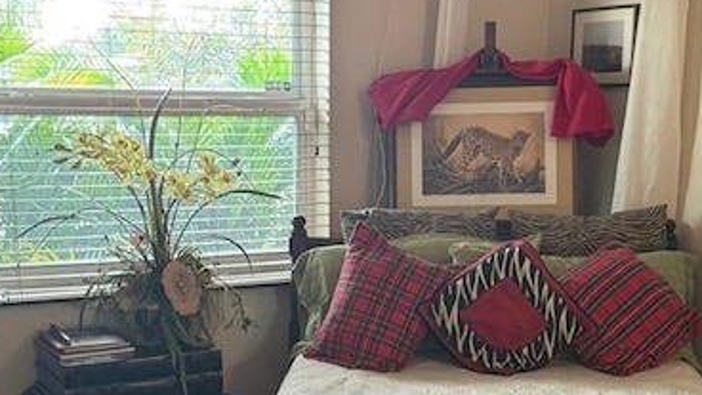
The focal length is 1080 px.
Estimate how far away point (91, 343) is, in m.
3.557
